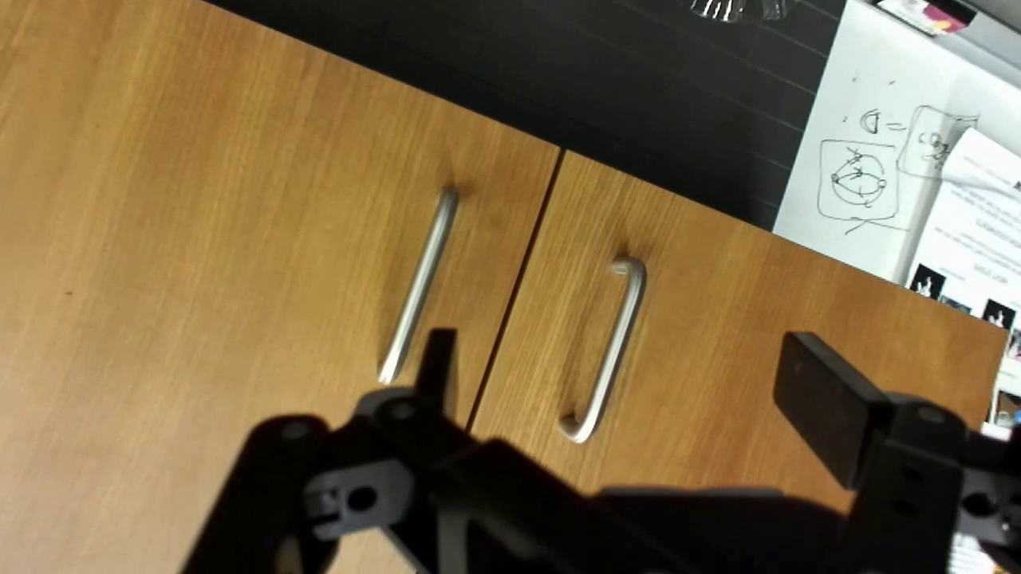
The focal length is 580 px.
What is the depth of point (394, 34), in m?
0.611
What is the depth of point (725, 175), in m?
0.707
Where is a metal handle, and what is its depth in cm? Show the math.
Position in the image: (448, 198)
Endpoints: (385, 383), (453, 189)
Apparent size = √((453 − 385)² + (383 − 189)²) = 206 px
True size ≈ 9.9 cm
Distance from the camera = focal length × true size ÷ apparent size = 580 × 9.9 ÷ 206 = 27.9 cm
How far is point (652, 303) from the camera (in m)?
0.337
